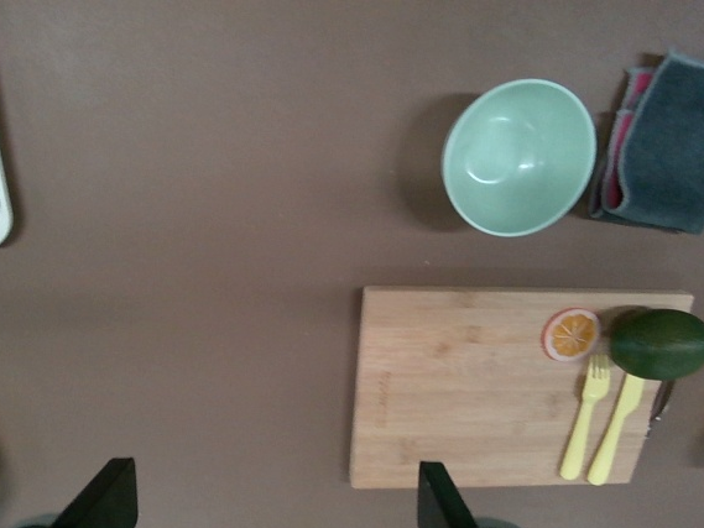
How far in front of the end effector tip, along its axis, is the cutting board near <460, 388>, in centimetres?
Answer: 32.5
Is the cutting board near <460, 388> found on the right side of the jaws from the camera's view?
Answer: Yep
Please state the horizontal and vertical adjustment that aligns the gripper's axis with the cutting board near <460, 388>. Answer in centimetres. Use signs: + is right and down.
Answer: [16.7, 7.2]
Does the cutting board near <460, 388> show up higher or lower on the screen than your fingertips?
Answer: Higher
